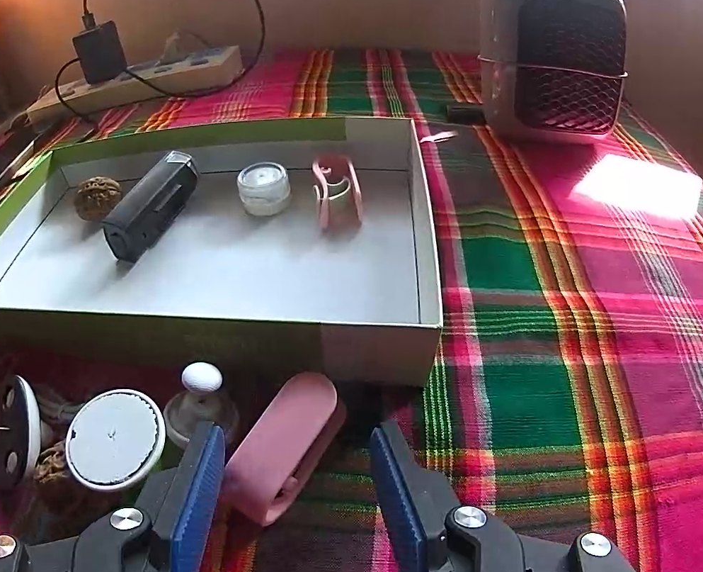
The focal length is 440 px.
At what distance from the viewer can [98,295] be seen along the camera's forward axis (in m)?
0.188

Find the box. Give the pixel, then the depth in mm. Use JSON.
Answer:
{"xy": [183, 338], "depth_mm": 140}

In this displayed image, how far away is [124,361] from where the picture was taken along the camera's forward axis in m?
0.156

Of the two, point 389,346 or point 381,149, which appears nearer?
point 389,346

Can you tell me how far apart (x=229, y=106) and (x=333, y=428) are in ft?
0.997

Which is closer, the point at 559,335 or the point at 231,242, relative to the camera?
the point at 559,335

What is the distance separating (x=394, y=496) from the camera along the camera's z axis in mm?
87

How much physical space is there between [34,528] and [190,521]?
0.325 ft

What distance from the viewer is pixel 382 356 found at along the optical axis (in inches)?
5.55

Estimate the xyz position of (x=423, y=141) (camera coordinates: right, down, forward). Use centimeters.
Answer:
(5.1, -9.8, 28.4)

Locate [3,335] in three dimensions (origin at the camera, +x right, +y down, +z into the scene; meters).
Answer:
(-0.158, 0.019, 0.152)

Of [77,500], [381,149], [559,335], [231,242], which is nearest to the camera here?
[77,500]

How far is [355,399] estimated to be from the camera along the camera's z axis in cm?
15.1

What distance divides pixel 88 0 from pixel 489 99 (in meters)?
0.506

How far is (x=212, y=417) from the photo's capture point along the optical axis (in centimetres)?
12.9

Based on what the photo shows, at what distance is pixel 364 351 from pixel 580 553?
3.58 inches

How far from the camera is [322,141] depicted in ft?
0.787

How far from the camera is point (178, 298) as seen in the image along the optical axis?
0.611 feet
